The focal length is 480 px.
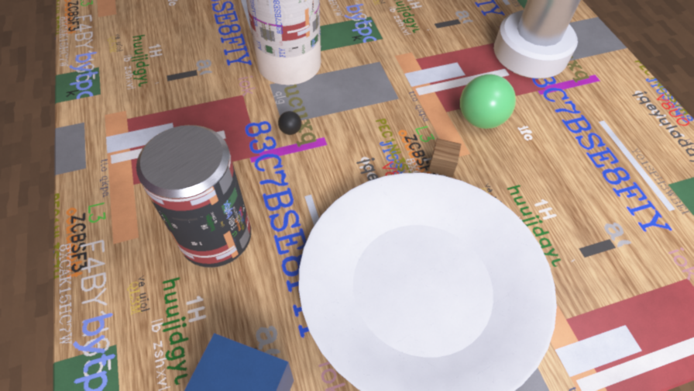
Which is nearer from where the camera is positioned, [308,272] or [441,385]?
[441,385]

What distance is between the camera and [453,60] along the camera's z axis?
588 mm

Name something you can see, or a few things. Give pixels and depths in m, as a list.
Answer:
- ball (487, 101): 0.485 m
- can (196, 194): 0.334 m
- block (444, 157): 0.474 m

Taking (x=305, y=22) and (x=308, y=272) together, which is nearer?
(x=308, y=272)

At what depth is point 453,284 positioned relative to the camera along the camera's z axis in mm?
424

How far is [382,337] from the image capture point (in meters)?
0.397

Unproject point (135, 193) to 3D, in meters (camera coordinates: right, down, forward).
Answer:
(-0.207, -0.002, 0.472)

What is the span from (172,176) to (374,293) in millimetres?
193

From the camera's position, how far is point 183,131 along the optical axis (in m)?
0.359

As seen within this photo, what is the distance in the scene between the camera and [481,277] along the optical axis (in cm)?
42.8

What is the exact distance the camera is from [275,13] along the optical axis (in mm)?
479

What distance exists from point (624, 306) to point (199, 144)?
1.249ft

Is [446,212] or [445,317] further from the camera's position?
[446,212]

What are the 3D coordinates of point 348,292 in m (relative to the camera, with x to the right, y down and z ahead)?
(0.001, 0.084, 0.415)

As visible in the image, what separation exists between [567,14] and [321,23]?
0.948 ft

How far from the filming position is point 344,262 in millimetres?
429

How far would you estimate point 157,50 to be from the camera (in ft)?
1.918

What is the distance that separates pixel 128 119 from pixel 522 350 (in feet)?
1.480
